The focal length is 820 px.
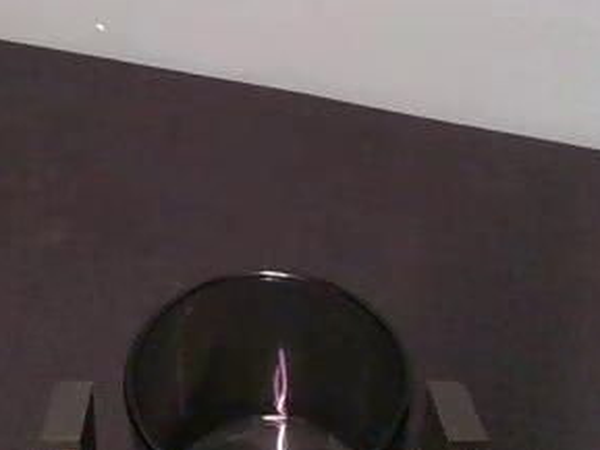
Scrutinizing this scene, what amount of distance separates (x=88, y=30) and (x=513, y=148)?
0.231 meters

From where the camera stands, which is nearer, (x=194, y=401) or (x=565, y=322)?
(x=194, y=401)

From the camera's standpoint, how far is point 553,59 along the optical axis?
0.354 meters

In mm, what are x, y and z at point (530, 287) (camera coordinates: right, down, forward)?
(79, 21, 295)

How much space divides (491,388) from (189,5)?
24.1cm

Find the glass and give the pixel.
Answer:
(268, 376)

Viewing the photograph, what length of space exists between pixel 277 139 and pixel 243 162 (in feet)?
0.076

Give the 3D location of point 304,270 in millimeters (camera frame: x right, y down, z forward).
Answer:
(1, 16, 300)

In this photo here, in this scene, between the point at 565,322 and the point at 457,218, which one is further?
the point at 457,218

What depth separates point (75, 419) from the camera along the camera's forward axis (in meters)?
0.167

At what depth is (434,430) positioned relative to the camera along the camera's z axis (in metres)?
0.174

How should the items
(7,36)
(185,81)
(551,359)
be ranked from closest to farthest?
(551,359) → (185,81) → (7,36)

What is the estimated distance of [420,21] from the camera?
1.193ft

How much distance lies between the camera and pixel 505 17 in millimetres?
350

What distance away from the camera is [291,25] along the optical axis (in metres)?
0.388

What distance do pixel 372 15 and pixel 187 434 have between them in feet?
0.716

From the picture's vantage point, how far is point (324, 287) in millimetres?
213

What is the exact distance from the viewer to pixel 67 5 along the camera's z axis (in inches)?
16.84
